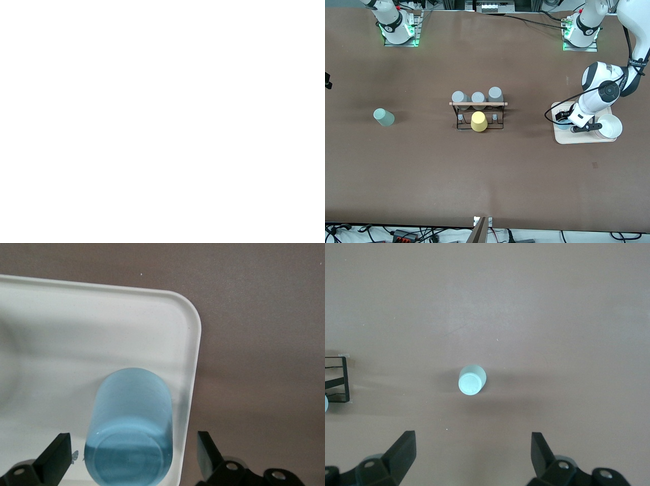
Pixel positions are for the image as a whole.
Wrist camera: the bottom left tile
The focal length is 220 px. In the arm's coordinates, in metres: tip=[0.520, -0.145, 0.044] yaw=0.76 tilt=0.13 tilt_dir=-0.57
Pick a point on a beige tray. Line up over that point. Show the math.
Beige tray: at (80, 330)
Where the gripper would land: (135, 436)
Gap right in the picture ≈ -0.048 m
Gap up in the picture ≈ 0.077 m
Picture right, in the arm's axes = (cos(yaw), sin(yaw)) = (cos(0.76), sin(0.76)) = (0.725, 0.689)
Picture up, in the arm's axes = (-sin(yaw), cos(yaw)) = (-0.689, 0.725)
Move = gap right × picture right + gap up × picture up = -0.048 × (0.725, 0.689) + 0.077 × (-0.689, 0.725) = (-0.088, 0.023) m
Target = tip + move = (0.520, -0.145) + (-0.088, 0.023) = (0.432, -0.122) m
Length of the move = √((-0.088)² + 0.023²) = 0.091 m
Lined up already (within 0.02 m)? 0.091 ≥ 0.02, so no
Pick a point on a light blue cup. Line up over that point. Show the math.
Light blue cup: at (131, 432)
Where the gripper would land: (135, 436)
Gap right in the picture ≈ 0.000 m
Gap up in the picture ≈ 0.026 m
Picture right, in the arm's axes = (cos(yaw), sin(yaw)) = (cos(0.76), sin(0.76)) = (0.725, 0.689)
Picture up, in the arm's axes = (-sin(yaw), cos(yaw)) = (-0.689, 0.725)
Move = gap right × picture right + gap up × picture up = 0.000 × (0.725, 0.689) + 0.026 × (-0.689, 0.725) = (-0.018, 0.019) m
Target = tip + move = (0.520, -0.145) + (-0.018, 0.019) = (0.502, -0.126) m
Length of the move = √((-0.018)² + 0.019²) = 0.026 m
Lined up already (within 0.02 m)? 0.026 ≥ 0.02, so no
